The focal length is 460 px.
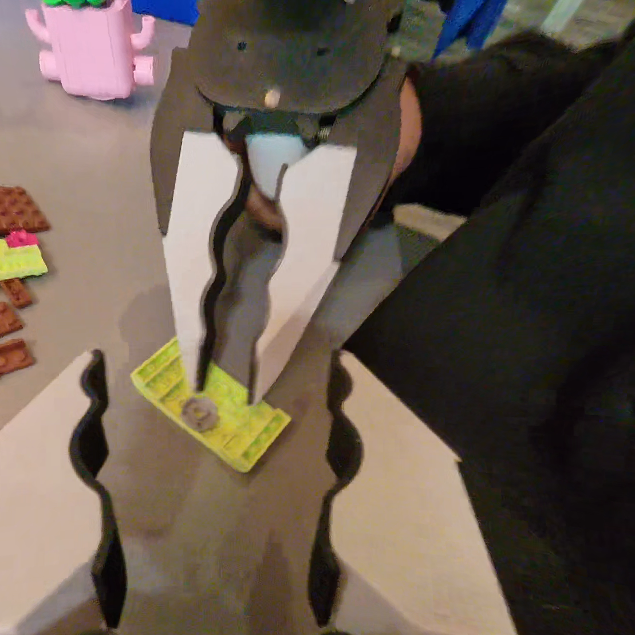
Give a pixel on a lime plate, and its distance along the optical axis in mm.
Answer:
[237,434], 187 mm

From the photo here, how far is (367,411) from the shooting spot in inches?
4.19

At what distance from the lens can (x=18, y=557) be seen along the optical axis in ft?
0.188

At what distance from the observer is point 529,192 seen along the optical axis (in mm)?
206

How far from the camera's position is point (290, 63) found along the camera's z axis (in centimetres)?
18.6

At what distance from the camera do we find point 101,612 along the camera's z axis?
59mm

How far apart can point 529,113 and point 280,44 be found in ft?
0.536

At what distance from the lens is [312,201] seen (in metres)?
0.184

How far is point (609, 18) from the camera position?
4.177m

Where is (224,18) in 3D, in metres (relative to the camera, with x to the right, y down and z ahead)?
(-0.038, -0.107, 0.189)

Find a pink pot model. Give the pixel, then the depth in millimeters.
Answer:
(91, 44), 288 millimeters

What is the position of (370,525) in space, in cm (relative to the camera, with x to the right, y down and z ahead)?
(0.8, 3.5, 7.5)

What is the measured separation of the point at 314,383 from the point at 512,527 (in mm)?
154

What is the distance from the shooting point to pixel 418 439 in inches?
3.91

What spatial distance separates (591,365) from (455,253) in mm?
83
